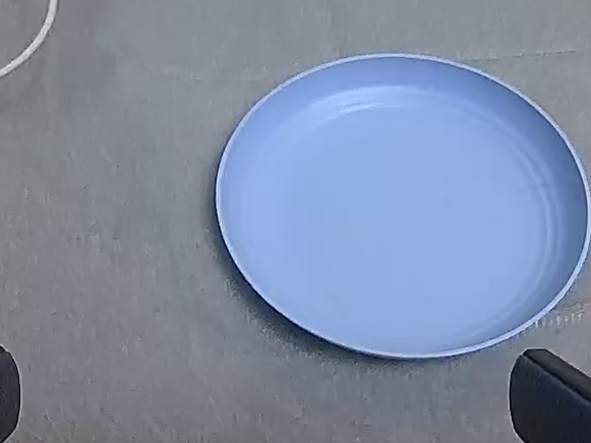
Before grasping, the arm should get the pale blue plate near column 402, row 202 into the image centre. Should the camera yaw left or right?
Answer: Right
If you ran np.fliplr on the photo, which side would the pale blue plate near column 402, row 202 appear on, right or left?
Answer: Left
